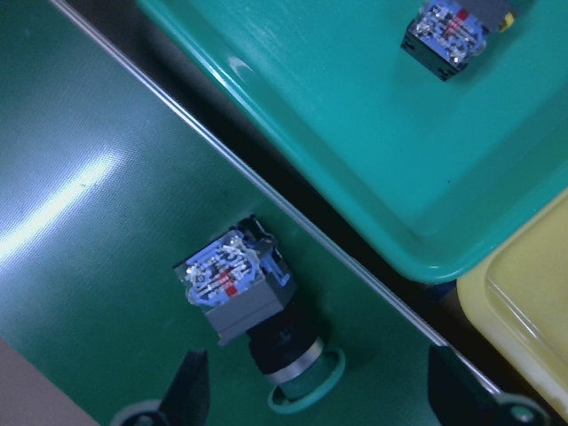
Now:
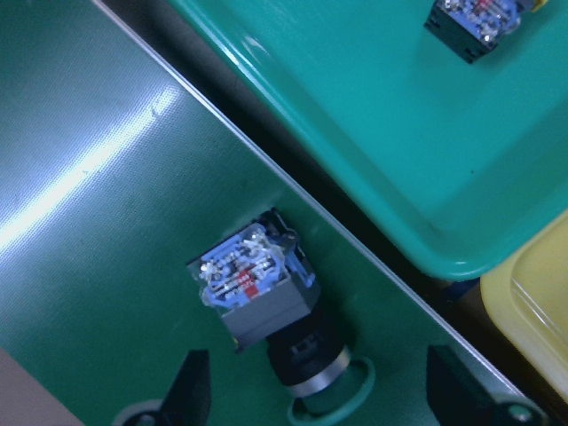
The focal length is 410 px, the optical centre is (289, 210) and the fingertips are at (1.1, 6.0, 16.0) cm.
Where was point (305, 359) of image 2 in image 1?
[281, 350]
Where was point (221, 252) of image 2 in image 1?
[203, 256]
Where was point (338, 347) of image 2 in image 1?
[311, 339]
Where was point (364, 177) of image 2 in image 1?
[344, 186]
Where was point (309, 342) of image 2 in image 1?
[284, 334]
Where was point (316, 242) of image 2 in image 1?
[293, 245]
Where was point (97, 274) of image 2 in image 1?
[96, 278]
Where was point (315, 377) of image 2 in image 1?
[290, 366]
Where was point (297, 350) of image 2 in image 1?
[274, 342]
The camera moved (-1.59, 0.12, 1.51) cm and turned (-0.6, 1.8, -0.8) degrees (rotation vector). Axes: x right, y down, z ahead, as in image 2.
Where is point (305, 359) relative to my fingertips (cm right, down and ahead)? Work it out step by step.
In image 1: (281, 350)
Lens distortion: small
Without the rotation = (281, 350) rotated by (0.6, -1.8, 0.8) degrees = (266, 345)
Parallax in x = 266 − 305 = -39 px
Pixels from centre = 266 − 289 = -23 px
Depth = (focal length × move right − pixels from centre × move ahead) / parallax = (410 × (-1.59) − (-23) × 1.51) / (-39) = (-651.9 − (-34.73)) / (-39) = -617.17 / (-39) = 15.8 cm
Right of the camera = (x − centre x) × depth / focal length = (305 − 289) × 15.8 / 410 = 0.6 cm
Down from the camera = (y − centre y) × depth / focal length = (359 − 210) × 15.8 / 410 = 5.7 cm
From the fingertips = (right, down, depth) − fingertips = (0.6, 5.7, 15.8) − (1.1, 6.0, 16.0) = (-0.5, -0.3, -0.2) cm
Would the fingertips close on that exact spot? yes
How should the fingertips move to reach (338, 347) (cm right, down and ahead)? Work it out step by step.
In image 1: (311, 339)
Lens distortion: small
Without the rotation = (311, 339) rotated by (0.6, -1.8, 0.8) degrees = (296, 334)
Parallax in x = 296 − 338 = -42 px
Pixels from centre = 296 − 289 = 7 px
Depth = (focal length × move right − pixels from centre × move ahead) / parallax = (410 × (-1.59) − 7 × 1.51) / (-42) = (-651.9 − 10.57) / (-42) = -662.47 / (-42) = 15.8 cm
Right of the camera = (x − centre x) × depth / focal length = (338 − 289) × 15.8 / 410 = 1.9 cm
Down from the camera = (y − centre y) × depth / focal length = (347 − 210) × 15.8 / 410 = 5.3 cm
From the fingertips = (right, down, depth) − fingertips = (1.9, 5.3, 15.8) − (1.1, 6.0, 16.0) = (0.8, -0.7, -0.2) cm
Would the fingertips close on that exact spot? yes
